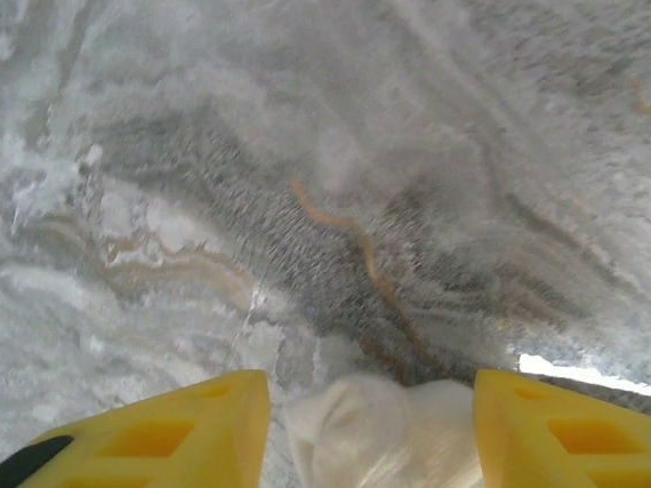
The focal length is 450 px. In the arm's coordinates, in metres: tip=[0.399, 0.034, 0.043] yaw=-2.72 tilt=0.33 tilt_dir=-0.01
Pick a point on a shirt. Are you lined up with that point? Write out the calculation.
Shirt: at (382, 445)
Going straight down, the gripper lands at: (398, 334)
Gap right in the picture ≈ 0.001 m
Gap up in the picture ≈ -0.018 m
Picture right, in the arm's axes = (cos(yaw), sin(yaw)) = (cos(-2.72), sin(-2.72)) = (-0.912, -0.409)
Picture up, in the arm's axes = (-sin(yaw), cos(yaw)) = (0.409, -0.912)
Move = gap right × picture right + gap up × picture up = 0.001 × (-0.912, -0.409) + (-0.018) × (0.409, -0.912) = (-0.008, 0.016) m
Target = tip + move = (0.399, 0.034) + (-0.008, 0.016) = (0.391, 0.050) m
Distance to move = √((-0.008)² + 0.016²) = 0.018 m
Lined up (within 0.02 m)? 0.018 < 0.02, so yes
